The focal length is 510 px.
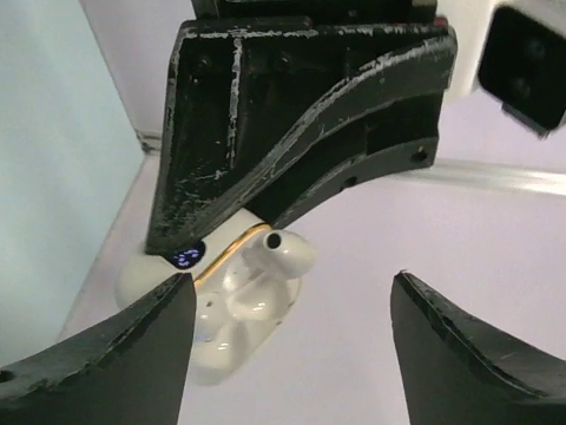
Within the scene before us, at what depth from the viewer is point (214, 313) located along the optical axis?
0.160 meters

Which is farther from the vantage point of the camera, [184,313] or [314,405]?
[314,405]

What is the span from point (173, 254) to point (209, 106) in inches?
2.19

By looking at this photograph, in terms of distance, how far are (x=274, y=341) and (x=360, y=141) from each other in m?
0.549

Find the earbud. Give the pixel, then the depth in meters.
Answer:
(291, 250), 0.163 meters

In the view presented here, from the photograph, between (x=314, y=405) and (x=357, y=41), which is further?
(x=314, y=405)

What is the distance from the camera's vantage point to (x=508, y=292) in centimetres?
72.9

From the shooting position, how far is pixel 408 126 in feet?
0.689

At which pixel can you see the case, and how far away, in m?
[229, 308], 0.165 m

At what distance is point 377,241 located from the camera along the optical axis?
79.9 centimetres

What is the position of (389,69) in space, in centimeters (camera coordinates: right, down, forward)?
(3.6, -4.8, 17.1)

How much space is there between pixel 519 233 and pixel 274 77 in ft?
2.342

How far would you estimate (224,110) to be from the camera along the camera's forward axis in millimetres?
180

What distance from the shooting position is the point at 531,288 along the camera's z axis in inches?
28.72

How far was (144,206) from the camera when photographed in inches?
34.24

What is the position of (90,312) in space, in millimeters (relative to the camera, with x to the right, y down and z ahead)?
(-284, 147, 750)

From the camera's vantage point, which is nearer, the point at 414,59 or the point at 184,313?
the point at 184,313

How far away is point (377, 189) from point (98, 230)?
0.455 m

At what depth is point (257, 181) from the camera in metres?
0.168
